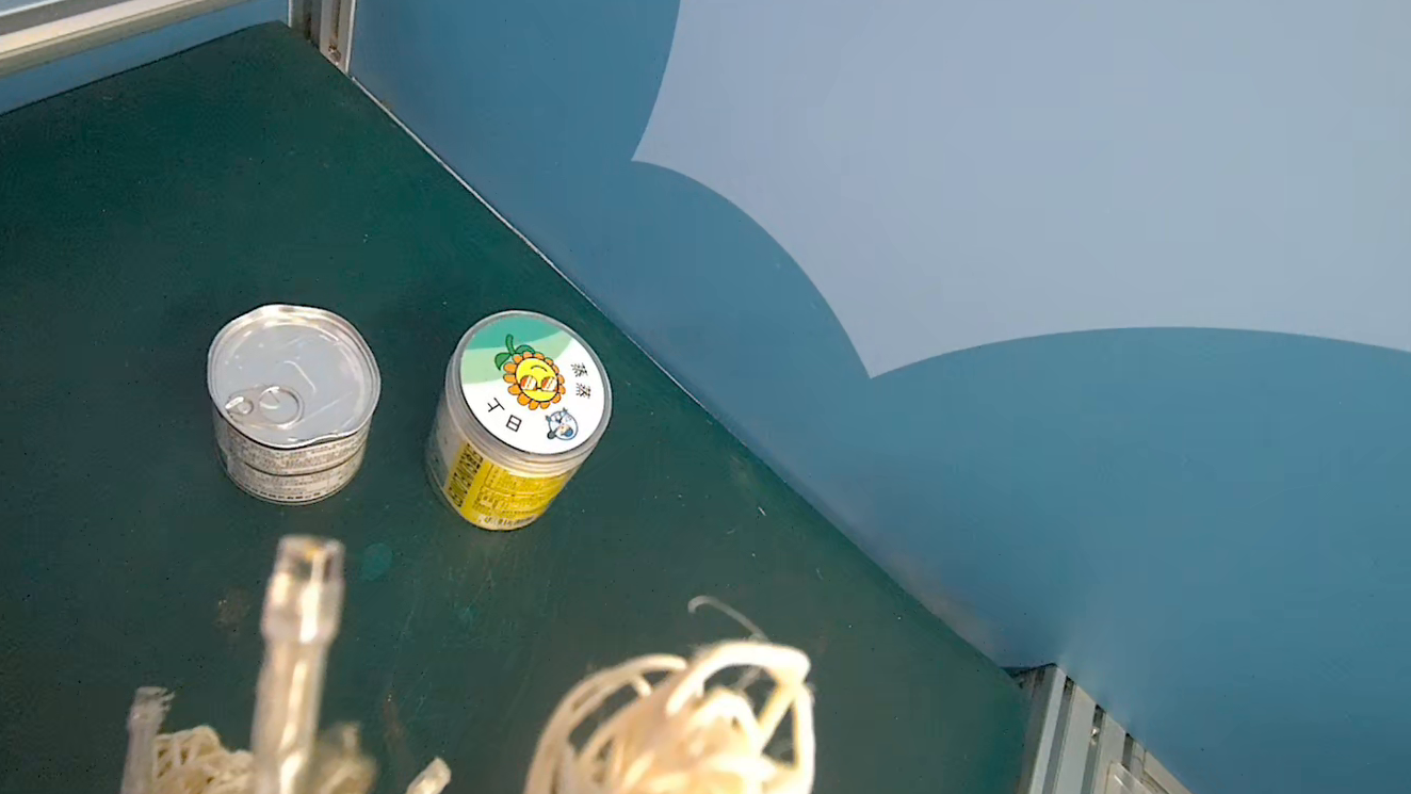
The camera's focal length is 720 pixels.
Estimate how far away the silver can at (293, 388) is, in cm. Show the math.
Real size ≈ 8.9 cm
Edge pixels: (293, 306), (293, 502)
Size in the image = 502 − 306 = 196 px
Depth = focal length × real size ÷ size in the image = 720 × 8.9 ÷ 196 = 32.7 cm
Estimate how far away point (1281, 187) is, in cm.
30.8
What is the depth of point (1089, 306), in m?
0.379
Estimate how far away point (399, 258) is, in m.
0.449
